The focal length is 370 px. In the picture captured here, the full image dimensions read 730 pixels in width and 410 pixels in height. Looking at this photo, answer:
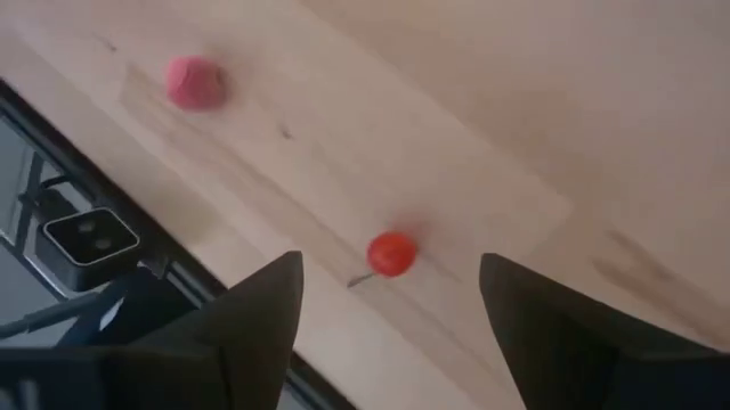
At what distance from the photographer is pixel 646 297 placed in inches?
6.57

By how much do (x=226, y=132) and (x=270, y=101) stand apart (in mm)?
40

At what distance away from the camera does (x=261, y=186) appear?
0.761ft

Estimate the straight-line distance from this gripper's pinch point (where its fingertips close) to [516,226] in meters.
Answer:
0.096

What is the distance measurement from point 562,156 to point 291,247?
0.524ft

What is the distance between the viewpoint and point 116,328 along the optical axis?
0.288m

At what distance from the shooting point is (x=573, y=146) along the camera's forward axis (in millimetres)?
163

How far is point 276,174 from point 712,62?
208mm

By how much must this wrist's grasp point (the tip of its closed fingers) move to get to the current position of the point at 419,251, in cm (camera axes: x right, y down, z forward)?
(2.0, 0.6, 9.3)

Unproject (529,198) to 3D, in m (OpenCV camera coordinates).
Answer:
(0.079, -0.003, 0.175)

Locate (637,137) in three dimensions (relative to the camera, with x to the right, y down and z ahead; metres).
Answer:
(0.115, -0.029, 0.154)

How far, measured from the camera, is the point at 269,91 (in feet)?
0.702

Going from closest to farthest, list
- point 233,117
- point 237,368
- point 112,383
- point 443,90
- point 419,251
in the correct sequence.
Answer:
point 112,383 < point 237,368 < point 443,90 < point 419,251 < point 233,117

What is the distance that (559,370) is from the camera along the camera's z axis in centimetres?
7.1

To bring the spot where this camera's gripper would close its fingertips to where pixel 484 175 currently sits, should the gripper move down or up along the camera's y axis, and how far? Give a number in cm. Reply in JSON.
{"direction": "up", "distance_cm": 3.3}

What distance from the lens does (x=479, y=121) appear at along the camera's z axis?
0.175 metres

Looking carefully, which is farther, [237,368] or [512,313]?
[512,313]

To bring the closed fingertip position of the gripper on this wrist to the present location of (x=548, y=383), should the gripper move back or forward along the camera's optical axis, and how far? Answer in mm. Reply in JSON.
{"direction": "back", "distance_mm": 35}

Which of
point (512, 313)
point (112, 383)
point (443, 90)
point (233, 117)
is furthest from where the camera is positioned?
point (233, 117)

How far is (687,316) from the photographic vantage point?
0.162 m

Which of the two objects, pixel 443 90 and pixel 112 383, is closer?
pixel 112 383

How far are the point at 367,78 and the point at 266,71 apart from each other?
63 mm

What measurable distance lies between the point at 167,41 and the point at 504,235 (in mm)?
235

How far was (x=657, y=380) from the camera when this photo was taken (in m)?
0.049

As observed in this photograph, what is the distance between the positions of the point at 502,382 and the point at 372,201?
0.404 feet

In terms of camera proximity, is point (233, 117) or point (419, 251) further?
point (233, 117)

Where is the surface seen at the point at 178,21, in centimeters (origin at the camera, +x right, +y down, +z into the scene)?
(-11.5, -11.4, 22.7)
